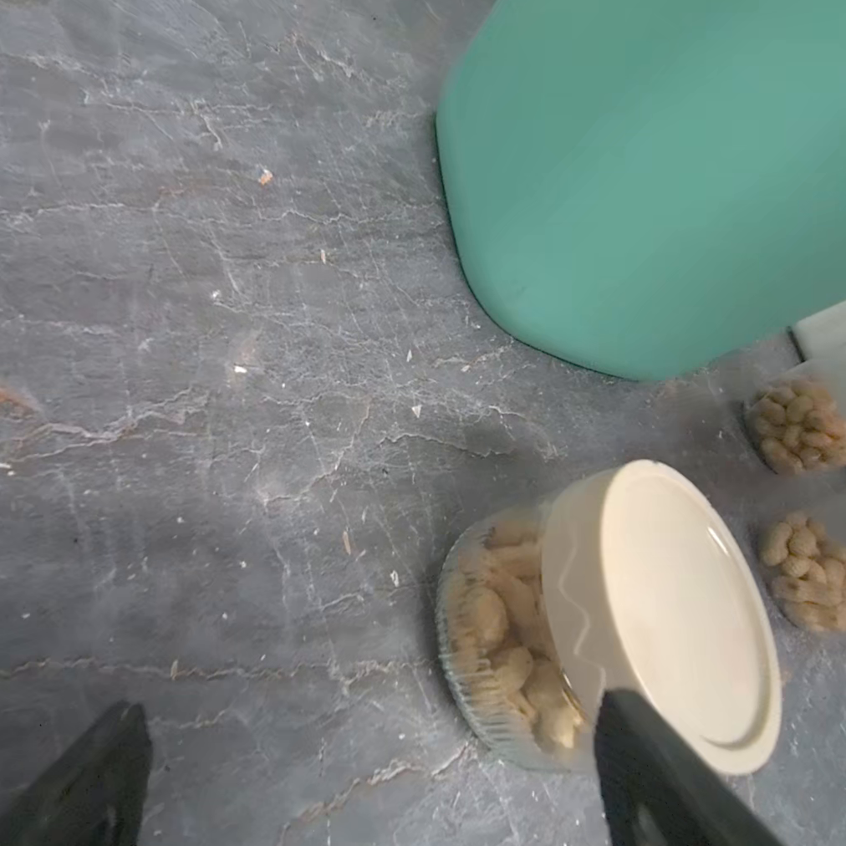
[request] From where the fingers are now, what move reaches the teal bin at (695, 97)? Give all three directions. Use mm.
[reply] right by 111, up by 93, forward by 151
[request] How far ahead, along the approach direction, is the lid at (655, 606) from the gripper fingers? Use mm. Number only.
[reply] 47
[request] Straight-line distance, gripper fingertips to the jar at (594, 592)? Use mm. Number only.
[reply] 75
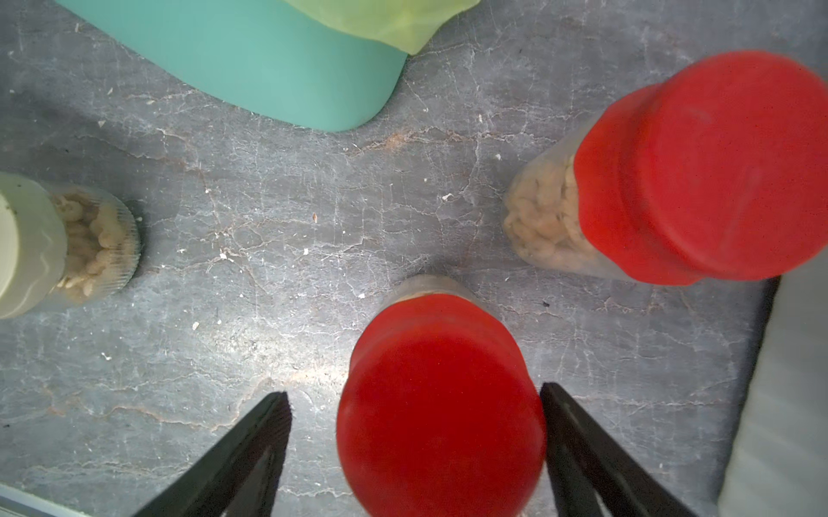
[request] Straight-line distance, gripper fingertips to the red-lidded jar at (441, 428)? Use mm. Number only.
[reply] 20
